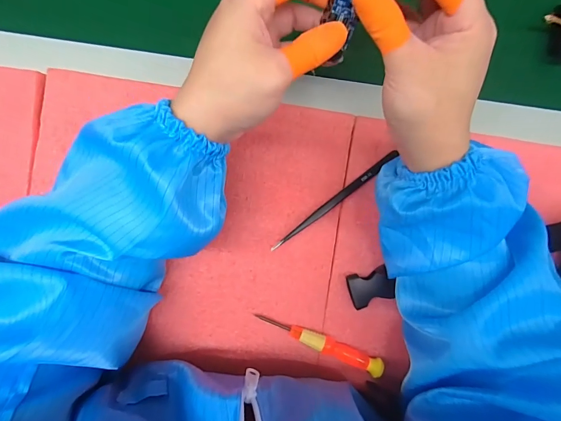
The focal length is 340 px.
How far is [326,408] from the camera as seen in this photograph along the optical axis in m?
0.23

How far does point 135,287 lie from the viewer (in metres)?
0.25

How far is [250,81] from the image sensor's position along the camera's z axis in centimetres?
19.1

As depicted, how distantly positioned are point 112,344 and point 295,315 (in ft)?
0.48

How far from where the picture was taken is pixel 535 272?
21.7 cm

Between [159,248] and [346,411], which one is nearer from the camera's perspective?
[159,248]

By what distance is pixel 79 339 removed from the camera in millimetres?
209

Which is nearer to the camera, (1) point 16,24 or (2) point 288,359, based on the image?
(2) point 288,359

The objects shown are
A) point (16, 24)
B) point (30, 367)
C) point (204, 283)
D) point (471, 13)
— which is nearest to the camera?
point (471, 13)

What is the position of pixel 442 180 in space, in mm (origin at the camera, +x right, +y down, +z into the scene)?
(104, -19, 219)

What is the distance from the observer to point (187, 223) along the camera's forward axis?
0.20m

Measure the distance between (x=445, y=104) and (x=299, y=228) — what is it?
0.480 ft

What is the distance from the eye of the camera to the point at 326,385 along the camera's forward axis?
0.26 metres

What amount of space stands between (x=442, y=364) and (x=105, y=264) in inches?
9.32

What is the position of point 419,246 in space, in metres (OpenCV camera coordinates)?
(0.099, 0.026, 0.244)

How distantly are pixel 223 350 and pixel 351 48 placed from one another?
264mm

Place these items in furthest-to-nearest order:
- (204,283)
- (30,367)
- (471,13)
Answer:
1. (204,283)
2. (30,367)
3. (471,13)

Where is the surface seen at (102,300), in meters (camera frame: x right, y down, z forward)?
(-0.116, 0.059, 0.222)

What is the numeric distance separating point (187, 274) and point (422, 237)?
195 mm

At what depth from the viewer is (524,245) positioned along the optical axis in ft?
0.77

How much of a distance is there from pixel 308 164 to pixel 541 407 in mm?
223

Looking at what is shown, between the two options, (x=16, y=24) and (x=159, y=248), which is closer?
(x=159, y=248)

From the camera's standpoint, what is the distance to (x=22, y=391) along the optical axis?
7.55 inches
